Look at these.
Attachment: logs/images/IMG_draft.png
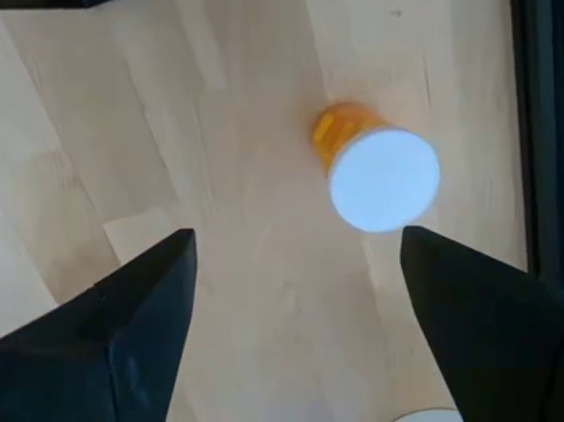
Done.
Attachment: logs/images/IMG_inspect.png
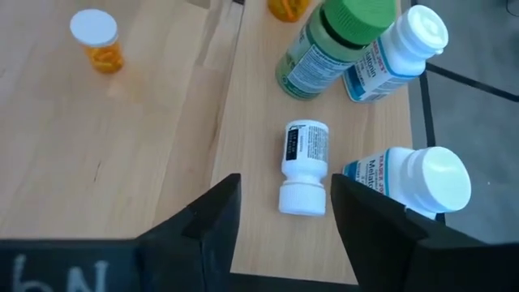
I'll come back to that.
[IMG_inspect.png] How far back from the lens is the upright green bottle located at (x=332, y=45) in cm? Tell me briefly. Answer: 17.6 cm from the camera.
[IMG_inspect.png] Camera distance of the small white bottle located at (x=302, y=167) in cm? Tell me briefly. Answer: 18.3 cm.
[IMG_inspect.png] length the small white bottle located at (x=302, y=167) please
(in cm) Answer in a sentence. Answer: That's around 6.7 cm.
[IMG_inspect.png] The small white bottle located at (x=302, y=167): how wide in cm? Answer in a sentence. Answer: It measures about 3.2 cm.
